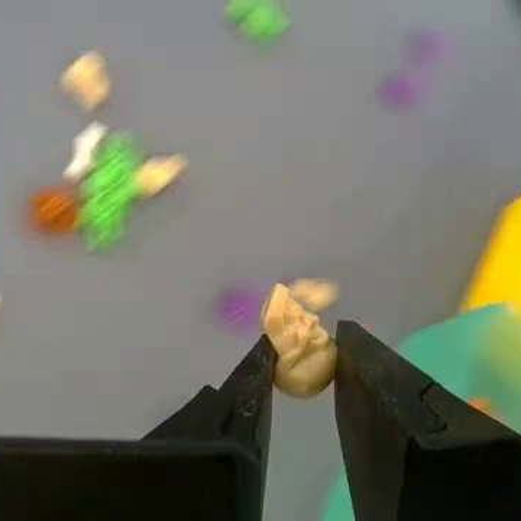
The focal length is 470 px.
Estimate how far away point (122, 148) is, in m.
0.24
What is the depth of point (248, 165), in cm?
28.2
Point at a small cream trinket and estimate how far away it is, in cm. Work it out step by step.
Position in the image: (300, 361)
Edges: (290, 290), (312, 395)
Span in pixels = sqrt((312 - 290)**2 + (395 - 290)**2) = 107 px
Real span ~ 2.3 cm
Distance = focal length * real span / span in pixels = 470 * 2.3 / 107 = 10.1 cm
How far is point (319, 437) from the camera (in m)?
0.26
